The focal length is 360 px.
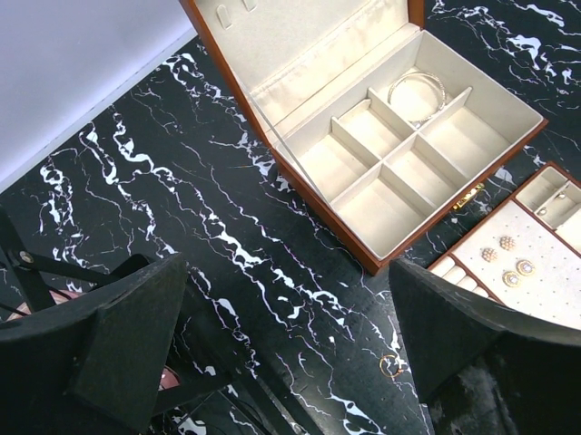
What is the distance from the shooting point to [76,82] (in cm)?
48.4

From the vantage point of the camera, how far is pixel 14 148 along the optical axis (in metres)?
0.487

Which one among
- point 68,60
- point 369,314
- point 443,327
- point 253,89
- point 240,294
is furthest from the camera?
point 68,60

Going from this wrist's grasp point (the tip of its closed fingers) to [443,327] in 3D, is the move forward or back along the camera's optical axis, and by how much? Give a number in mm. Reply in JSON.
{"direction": "back", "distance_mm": 53}

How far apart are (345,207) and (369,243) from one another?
0.050 meters

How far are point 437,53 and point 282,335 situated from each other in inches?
14.40

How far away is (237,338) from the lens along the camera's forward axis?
1.272ft

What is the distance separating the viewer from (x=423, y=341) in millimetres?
110

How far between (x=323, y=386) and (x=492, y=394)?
0.320m

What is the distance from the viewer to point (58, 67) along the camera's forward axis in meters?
0.454

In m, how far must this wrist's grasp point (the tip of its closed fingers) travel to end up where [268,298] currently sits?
0.258

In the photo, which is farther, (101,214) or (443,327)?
(101,214)

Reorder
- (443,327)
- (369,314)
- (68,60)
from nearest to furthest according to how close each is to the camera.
1. (443,327)
2. (369,314)
3. (68,60)

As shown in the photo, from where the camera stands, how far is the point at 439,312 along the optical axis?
9.8 cm

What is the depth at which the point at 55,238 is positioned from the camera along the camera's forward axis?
45.5 centimetres

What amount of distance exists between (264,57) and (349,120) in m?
0.147

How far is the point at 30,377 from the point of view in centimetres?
6.2

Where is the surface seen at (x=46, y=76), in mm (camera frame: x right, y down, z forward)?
(-317, -187, 453)

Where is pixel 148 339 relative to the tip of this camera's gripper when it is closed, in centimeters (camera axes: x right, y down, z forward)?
(-4.4, 1.8, -3.8)

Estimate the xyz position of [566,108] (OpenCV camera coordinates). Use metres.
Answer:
(0.326, -0.134, 0.415)

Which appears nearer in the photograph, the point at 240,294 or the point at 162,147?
the point at 240,294

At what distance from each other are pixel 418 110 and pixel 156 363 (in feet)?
1.369

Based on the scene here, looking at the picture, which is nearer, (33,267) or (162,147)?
(33,267)

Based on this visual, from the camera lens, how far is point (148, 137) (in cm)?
48.3

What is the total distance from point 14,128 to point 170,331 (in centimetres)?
49.7

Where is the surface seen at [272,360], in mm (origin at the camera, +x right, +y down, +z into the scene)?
(-20, 149, 377)

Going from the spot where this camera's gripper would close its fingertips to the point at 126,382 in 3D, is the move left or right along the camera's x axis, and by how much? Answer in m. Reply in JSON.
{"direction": "left", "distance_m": 0.044}
